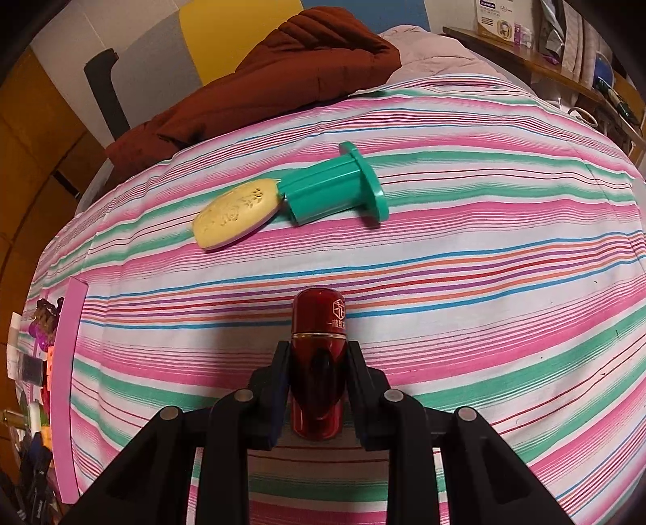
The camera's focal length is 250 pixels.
The scene depth at the dark red bottle at [318, 318] is 108 mm.
The yellow soap bar at [236, 213] sits 159 mm from the camera.
The front-to-back separation from the green flanged cylinder at [334, 187] back to the spot at pixel [476, 96] is 63 mm.
Comparing how far the spot at pixel [365, 151] and the spot at pixel [255, 327] are from the camera, the farther is the spot at pixel [365, 151].
The brown jacket at [282, 76] is farther from the camera than the spot at pixel [282, 332] by 71 mm.
